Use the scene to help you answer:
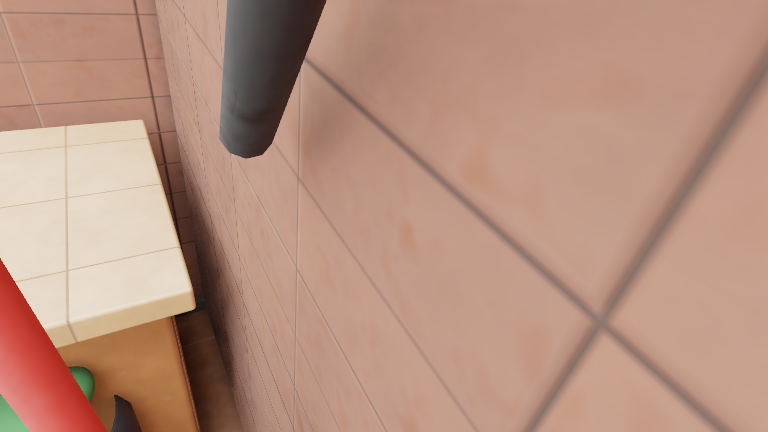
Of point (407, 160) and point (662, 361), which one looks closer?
point (662, 361)

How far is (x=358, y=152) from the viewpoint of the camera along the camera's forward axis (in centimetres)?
30.0

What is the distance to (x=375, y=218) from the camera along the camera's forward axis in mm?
297

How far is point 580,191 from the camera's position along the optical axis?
153 mm

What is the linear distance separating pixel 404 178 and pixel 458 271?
0.210ft

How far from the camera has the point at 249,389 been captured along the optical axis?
1.125 metres

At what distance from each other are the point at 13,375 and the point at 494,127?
0.310m

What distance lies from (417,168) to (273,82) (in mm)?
93

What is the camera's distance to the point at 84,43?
3.894 feet

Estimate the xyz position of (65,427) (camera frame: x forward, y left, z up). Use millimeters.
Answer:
(297, 218, -145)

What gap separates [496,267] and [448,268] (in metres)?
0.038

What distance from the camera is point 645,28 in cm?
12.4

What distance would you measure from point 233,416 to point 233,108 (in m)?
1.558

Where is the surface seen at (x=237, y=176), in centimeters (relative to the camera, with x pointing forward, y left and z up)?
(69.0, 23.3, 6.3)

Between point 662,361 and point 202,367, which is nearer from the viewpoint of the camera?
point 662,361

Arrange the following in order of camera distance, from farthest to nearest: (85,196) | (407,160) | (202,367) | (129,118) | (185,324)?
(185,324), (202,367), (129,118), (85,196), (407,160)

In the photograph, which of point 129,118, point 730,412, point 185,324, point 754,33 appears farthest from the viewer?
point 185,324

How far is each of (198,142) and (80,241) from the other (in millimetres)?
318

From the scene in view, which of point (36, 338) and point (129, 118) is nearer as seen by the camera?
point (36, 338)

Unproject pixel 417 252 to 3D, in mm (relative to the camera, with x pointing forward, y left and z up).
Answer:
(258, -20, -22)

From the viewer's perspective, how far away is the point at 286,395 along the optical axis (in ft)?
2.309

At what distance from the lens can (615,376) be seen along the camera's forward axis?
15.6 centimetres

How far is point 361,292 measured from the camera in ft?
1.132
